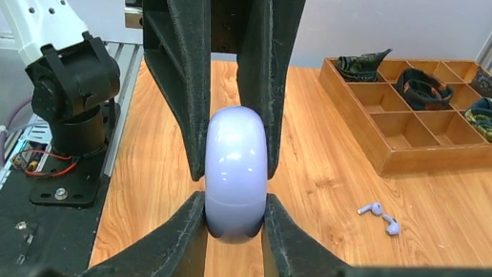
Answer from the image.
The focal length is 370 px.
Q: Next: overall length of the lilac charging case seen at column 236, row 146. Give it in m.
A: I make the lilac charging case seen at column 236, row 146 about 0.05 m.
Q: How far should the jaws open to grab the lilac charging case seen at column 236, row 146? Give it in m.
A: Probably around 0.02 m.
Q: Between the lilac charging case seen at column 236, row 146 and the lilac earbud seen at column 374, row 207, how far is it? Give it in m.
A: Estimated: 0.40 m.
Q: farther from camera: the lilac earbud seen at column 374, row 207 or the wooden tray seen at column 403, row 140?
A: It's the wooden tray.
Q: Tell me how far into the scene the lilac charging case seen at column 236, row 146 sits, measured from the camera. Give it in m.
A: The depth is 0.12 m.
